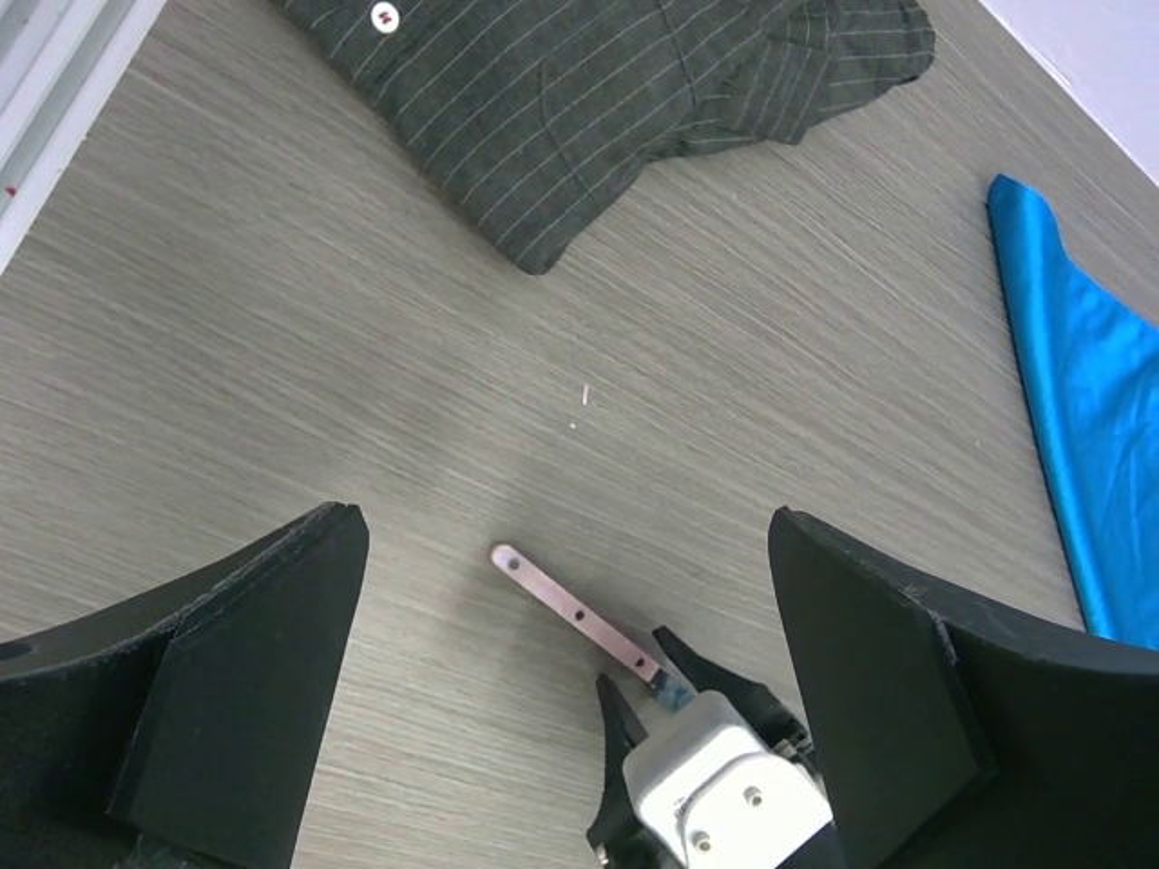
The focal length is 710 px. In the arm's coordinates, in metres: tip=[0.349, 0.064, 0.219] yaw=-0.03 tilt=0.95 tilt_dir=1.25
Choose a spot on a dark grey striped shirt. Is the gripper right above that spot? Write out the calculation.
Dark grey striped shirt: at (533, 107)
Where the gripper would land: (406, 483)
Offset right in the picture: about 0.045 m
Offset up in the picture: about 0.166 m
Picture right, in the arm's axes = (cos(yaw), sin(yaw)) = (cos(-0.03), sin(-0.03)) = (1.000, -0.030)
Picture up, in the arm's axes = (-sin(yaw), cos(yaw)) = (0.030, 1.000)
Move = offset right * picture right + offset up * picture up = 0.045 * (1.000, -0.030) + 0.166 * (0.030, 1.000) = (0.050, 0.165) m
New position = tip + move = (0.349, 0.064) + (0.050, 0.165) = (0.399, 0.229) m
Distance to move = sqrt(0.050^2 + 0.165^2) = 0.172 m
Lined up (within 0.02 m)? 0.172 >= 0.02, so no
